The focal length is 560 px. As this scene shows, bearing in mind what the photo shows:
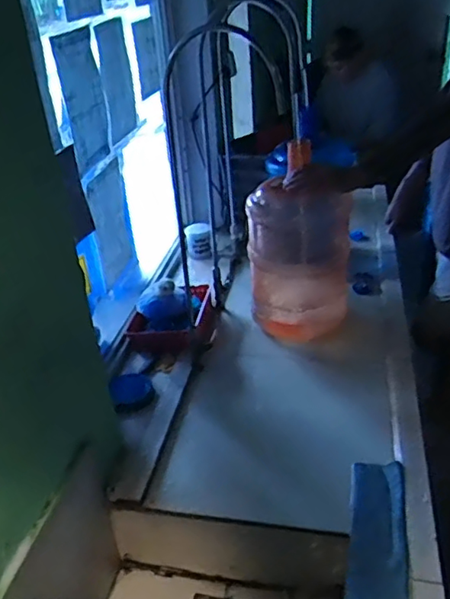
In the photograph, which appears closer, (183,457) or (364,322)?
(183,457)

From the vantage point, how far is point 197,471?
42.16 inches

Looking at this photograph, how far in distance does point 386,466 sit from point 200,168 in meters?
1.27

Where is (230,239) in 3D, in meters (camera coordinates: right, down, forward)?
(0.017, -0.207, 2.009)

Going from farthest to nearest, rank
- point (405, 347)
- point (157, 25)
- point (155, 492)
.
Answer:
1. point (157, 25)
2. point (405, 347)
3. point (155, 492)

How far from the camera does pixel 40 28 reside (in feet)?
3.69

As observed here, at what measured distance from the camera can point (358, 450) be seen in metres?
1.17

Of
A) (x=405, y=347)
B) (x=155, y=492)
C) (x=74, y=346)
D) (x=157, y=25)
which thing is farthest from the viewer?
(x=157, y=25)

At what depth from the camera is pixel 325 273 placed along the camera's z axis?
1.54 meters

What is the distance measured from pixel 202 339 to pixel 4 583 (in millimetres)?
757

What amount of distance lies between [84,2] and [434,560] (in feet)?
4.38

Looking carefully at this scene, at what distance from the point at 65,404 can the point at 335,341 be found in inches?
29.74

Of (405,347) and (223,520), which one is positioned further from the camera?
(405,347)

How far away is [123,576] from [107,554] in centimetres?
5.5

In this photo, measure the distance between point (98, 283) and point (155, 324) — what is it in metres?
0.25

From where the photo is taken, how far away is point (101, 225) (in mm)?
1385

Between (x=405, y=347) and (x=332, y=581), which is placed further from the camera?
(x=405, y=347)

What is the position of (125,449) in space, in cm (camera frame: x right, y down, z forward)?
(-21.0, 31.8, 116.1)

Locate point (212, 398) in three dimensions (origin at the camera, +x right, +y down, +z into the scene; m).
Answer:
(-0.031, 0.240, 1.334)

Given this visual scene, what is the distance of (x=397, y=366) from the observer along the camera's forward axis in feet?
4.48

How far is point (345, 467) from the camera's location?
3.736 ft

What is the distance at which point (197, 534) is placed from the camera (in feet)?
3.57

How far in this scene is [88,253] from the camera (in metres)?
1.37
